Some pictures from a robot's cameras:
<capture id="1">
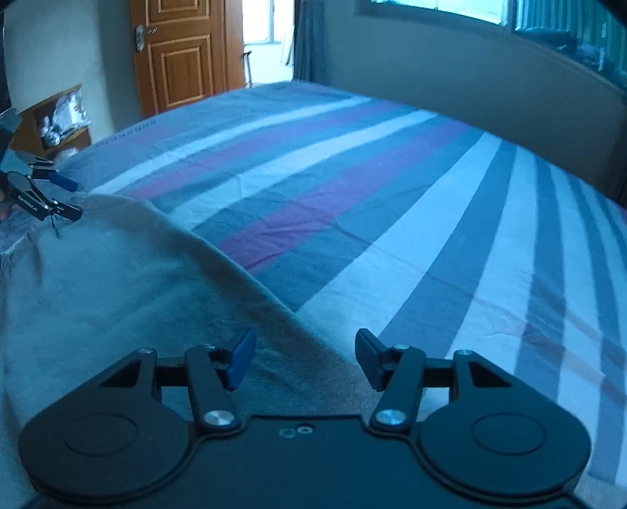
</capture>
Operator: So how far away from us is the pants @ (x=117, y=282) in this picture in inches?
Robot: Roughly 9.0 inches.
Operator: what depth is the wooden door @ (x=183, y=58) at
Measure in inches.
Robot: About 60.2 inches from the camera.
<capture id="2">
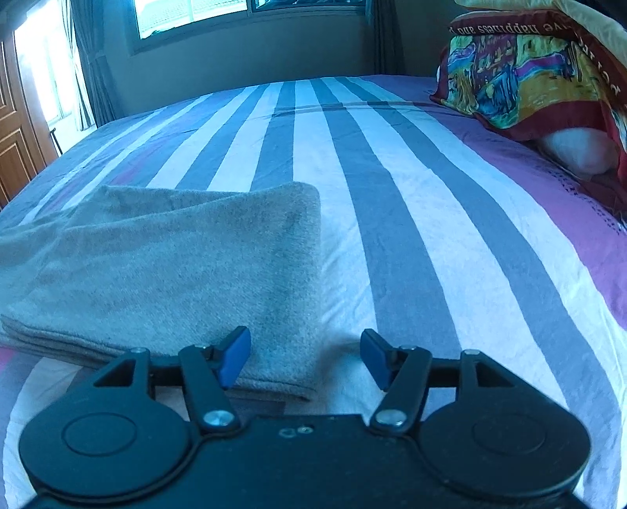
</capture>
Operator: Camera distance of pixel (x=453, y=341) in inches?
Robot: I'd estimate 5.6 inches.
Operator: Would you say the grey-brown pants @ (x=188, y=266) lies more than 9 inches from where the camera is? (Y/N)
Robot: N
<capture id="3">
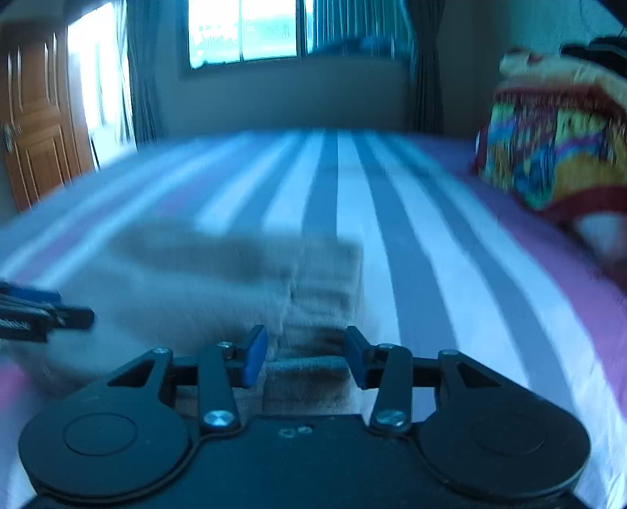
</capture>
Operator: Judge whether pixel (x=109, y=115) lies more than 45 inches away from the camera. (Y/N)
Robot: Y
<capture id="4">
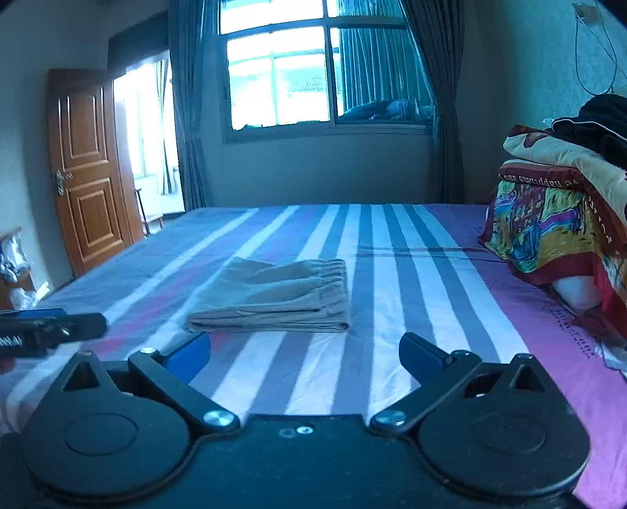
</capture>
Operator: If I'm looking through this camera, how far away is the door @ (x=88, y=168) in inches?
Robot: The door @ (x=88, y=168) sits about 69.8 inches away.
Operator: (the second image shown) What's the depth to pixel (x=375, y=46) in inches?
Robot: 53.4 inches from the camera.
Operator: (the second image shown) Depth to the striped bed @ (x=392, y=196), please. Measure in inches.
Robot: 9.9 inches from the camera.
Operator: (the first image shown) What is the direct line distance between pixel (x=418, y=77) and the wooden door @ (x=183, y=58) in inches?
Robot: ~61.9 inches
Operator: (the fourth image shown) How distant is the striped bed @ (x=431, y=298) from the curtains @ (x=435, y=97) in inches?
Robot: They're about 66.3 inches apart.
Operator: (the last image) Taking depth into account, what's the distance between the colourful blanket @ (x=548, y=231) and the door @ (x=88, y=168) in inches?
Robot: About 109.5 inches, straight-line.
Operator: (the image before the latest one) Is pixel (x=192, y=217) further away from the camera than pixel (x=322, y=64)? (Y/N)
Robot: N
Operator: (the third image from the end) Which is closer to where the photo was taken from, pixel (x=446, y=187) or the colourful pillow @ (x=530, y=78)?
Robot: It's pixel (x=446, y=187).
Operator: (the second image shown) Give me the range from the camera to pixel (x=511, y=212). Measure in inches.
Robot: Looks like 8.9 inches.
